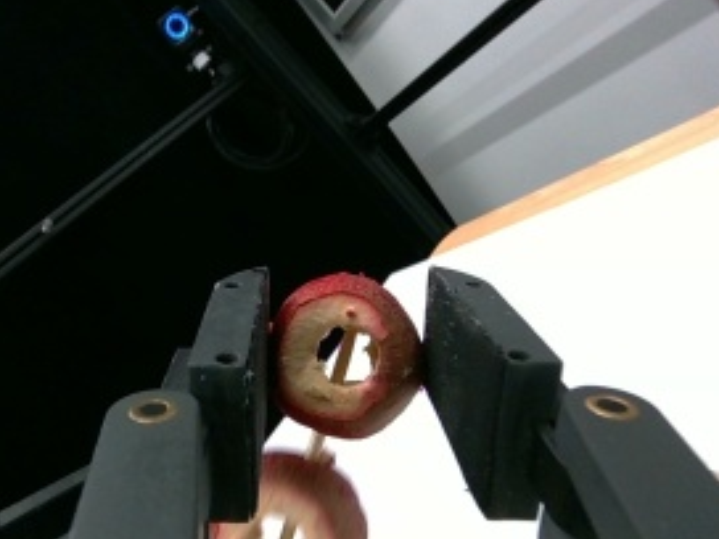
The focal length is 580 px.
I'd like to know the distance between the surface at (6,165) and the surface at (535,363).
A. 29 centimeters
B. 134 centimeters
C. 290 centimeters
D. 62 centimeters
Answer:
B.
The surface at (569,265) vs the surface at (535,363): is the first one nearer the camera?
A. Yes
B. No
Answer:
B.
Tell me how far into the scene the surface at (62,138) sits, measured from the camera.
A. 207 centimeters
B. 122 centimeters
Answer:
B.
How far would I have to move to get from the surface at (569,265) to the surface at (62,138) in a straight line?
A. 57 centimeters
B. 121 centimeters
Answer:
B.
